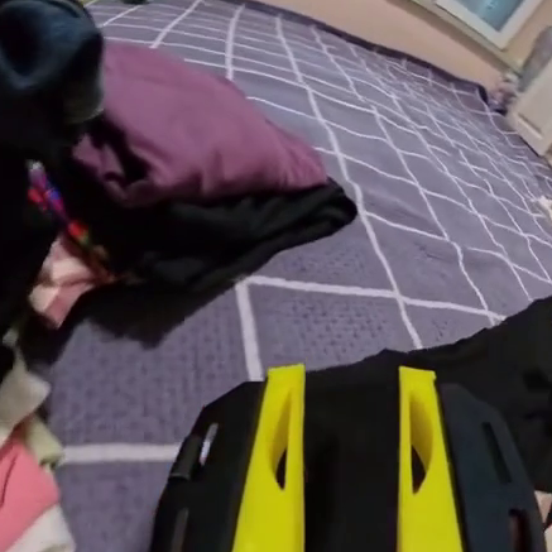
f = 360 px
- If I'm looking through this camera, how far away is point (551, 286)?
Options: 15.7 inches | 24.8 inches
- 24.8 inches
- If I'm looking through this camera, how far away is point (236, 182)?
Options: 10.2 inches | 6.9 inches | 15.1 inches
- 10.2 inches
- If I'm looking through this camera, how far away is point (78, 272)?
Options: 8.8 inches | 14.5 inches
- 8.8 inches
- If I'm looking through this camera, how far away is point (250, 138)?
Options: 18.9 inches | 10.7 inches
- 10.7 inches
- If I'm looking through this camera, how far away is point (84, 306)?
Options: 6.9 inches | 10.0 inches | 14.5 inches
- 10.0 inches
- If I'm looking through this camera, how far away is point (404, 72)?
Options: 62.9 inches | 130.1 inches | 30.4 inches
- 62.9 inches
